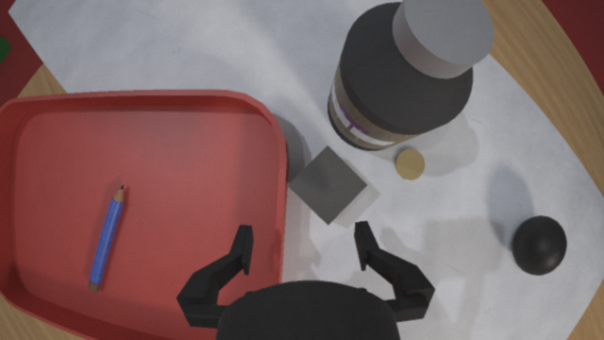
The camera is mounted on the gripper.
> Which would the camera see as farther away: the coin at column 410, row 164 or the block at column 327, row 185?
The coin
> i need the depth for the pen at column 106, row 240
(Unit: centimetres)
18.1cm
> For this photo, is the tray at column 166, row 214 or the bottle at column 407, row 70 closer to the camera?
The bottle
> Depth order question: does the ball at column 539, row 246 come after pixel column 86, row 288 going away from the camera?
Nope
